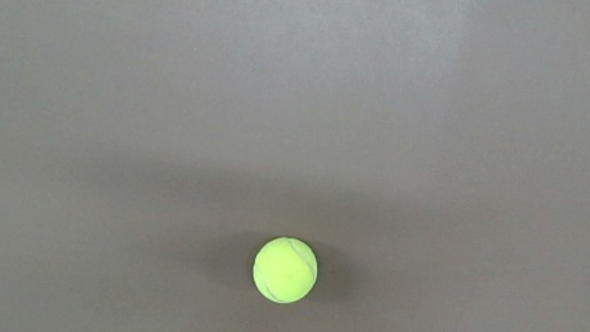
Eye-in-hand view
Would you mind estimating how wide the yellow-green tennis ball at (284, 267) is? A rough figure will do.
~6cm

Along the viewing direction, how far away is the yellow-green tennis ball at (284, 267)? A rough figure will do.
~52cm

